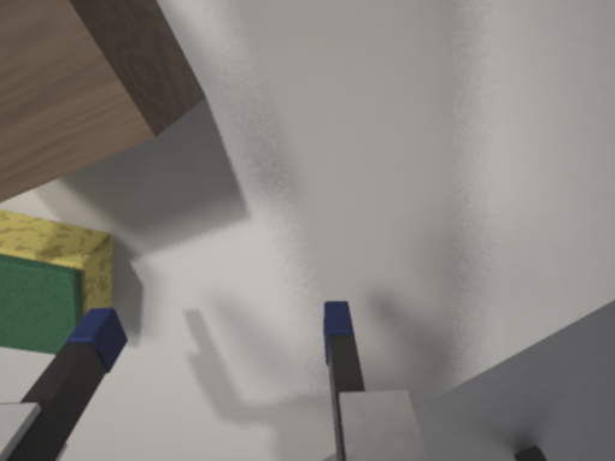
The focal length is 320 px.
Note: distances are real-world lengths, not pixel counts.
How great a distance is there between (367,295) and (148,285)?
0.127 m

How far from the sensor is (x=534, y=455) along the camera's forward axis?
6.774 feet

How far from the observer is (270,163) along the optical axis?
149 mm

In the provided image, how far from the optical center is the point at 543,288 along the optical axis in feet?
0.652

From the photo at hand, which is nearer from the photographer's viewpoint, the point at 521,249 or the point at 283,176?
the point at 283,176

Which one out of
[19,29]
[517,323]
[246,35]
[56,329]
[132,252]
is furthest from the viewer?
[517,323]

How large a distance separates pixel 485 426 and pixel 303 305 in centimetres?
233.4

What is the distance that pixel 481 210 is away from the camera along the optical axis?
0.167 m

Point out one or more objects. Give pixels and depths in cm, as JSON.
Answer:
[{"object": "sponge", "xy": [48, 279], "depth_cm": 13.4}, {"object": "block", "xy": [83, 84], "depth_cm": 7.5}]

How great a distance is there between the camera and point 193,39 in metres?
0.122

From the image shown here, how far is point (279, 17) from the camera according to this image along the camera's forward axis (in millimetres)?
119

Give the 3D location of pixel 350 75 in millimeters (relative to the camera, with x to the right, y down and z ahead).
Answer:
(17, -63, 131)

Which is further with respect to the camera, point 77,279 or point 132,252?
point 132,252

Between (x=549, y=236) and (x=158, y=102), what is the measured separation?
7.85 inches

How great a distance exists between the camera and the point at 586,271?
0.633ft

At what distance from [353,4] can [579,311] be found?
229 mm

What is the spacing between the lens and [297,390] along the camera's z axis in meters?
0.243

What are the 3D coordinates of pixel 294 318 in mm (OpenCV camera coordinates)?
(-8, 55, 203)
